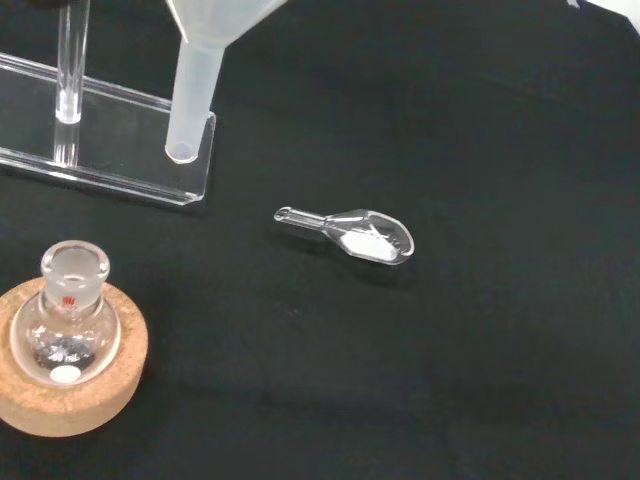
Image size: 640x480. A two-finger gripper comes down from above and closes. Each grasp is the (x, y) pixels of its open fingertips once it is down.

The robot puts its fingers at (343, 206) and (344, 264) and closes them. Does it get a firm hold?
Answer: Yes

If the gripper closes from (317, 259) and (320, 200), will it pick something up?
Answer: Yes

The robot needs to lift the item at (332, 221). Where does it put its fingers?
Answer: [[361, 206], [362, 272]]

